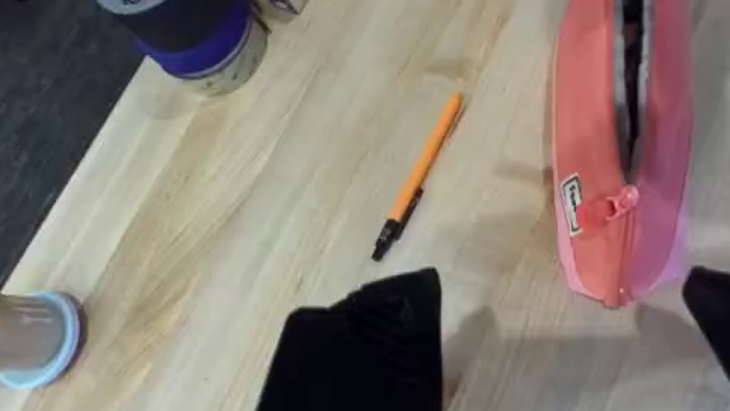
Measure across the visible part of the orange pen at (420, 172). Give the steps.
True size ≈ 14.6 cm
Endpoints: (375, 261), (461, 95)
Apparent size = √((461 - 375)² + (261 - 95)²) = 187 px
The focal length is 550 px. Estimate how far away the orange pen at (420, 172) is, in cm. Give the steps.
Depth = focal length × true size / apparent size = 550 × 14.6 / 187 = 42.9 cm
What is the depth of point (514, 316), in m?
0.38
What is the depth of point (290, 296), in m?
0.42
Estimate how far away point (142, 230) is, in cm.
47.1
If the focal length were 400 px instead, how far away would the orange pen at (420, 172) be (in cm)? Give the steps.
Depth = focal length × true size / apparent size = 400 × 14.6 / 187 = 31.2 cm
